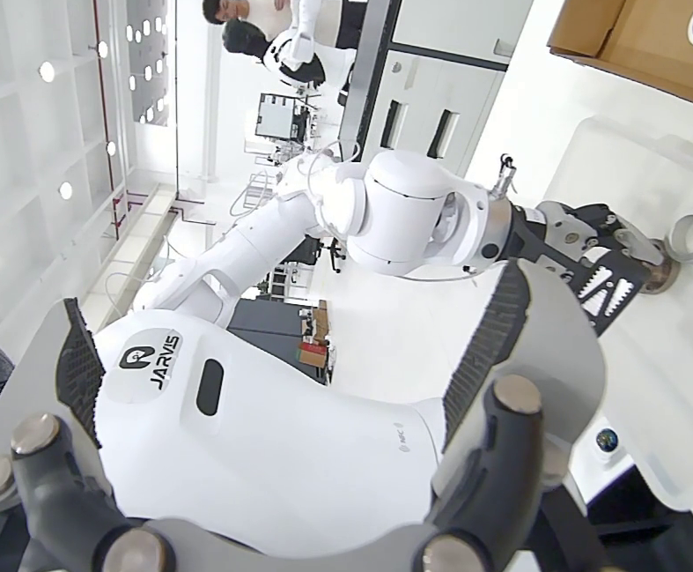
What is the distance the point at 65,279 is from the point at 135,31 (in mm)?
3565

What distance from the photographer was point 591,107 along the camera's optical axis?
0.569 metres

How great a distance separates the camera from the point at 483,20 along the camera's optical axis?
3.113 ft

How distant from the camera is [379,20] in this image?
951 mm

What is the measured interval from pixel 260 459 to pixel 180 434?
0.080 m

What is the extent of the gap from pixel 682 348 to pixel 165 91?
22.699 feet

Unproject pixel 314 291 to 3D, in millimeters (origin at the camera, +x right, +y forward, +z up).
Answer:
(-491, 5581, -89)

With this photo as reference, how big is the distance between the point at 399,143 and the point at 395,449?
79.7cm

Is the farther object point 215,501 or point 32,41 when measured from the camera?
point 32,41

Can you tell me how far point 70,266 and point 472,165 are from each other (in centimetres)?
578.9

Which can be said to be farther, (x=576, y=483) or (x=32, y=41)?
(x=32, y=41)

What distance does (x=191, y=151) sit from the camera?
6.310 m

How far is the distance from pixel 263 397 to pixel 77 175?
6.084m

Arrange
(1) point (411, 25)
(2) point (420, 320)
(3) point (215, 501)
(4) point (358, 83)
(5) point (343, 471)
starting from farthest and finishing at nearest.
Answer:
1. (2) point (420, 320)
2. (4) point (358, 83)
3. (1) point (411, 25)
4. (5) point (343, 471)
5. (3) point (215, 501)

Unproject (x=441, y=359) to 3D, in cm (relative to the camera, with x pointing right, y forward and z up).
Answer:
(55.3, 268.6, -45.9)

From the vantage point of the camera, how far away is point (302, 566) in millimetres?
58

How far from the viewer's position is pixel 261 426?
0.419 metres

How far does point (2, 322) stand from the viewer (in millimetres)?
4085

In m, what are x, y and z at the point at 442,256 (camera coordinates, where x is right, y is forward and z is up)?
(0.085, 0.408, 0.027)

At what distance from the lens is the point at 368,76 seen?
3.324 ft

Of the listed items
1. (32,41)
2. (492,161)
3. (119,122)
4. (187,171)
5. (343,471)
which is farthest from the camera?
(187,171)

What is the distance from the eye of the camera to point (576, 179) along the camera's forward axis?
0.473 metres

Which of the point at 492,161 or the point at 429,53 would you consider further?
the point at 429,53
